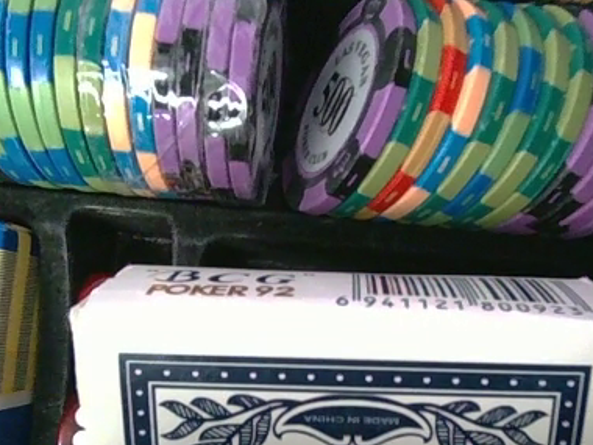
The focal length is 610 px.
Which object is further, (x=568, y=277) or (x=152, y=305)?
(x=568, y=277)

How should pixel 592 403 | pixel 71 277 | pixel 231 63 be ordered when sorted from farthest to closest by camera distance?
pixel 71 277
pixel 231 63
pixel 592 403

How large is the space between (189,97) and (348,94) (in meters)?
0.024

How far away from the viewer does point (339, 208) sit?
9.7 centimetres

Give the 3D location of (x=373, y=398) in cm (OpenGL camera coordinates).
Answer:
(0.9, -2.0, -6.6)

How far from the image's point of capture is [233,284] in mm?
71

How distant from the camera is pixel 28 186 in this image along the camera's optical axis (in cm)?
10.7

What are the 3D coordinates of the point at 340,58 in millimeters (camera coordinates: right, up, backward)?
(7, 26, -100)

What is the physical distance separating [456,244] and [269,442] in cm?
5.0

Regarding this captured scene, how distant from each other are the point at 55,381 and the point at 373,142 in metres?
0.070

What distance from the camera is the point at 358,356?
6.5 cm

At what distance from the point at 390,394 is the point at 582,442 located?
23 millimetres

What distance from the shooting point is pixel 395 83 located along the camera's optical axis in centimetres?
8.7

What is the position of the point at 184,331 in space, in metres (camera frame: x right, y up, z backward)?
(-0.012, -0.012, -0.066)

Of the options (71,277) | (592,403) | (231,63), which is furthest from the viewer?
(71,277)

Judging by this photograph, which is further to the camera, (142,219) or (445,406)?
(142,219)

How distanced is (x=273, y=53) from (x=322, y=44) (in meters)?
0.015

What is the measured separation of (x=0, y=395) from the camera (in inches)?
4.06

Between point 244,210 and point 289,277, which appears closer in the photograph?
point 289,277

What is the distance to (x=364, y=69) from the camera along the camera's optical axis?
0.093m

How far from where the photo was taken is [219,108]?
8.8 centimetres

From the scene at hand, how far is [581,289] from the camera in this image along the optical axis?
0.073 metres

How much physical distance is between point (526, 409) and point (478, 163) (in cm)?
3.8
